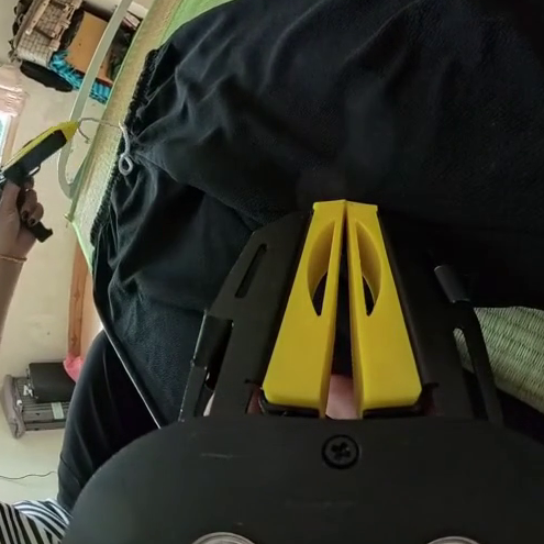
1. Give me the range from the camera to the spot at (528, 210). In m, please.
It's about 0.11 m away.
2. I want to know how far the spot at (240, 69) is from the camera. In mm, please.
I'd say 270 mm.
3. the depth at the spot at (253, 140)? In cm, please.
It's roughly 23 cm from the lens.
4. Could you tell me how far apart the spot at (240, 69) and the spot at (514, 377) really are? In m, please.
Estimated: 0.34 m.
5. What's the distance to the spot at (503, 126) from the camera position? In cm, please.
I'd estimate 11 cm.
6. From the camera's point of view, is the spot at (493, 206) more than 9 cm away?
Yes.
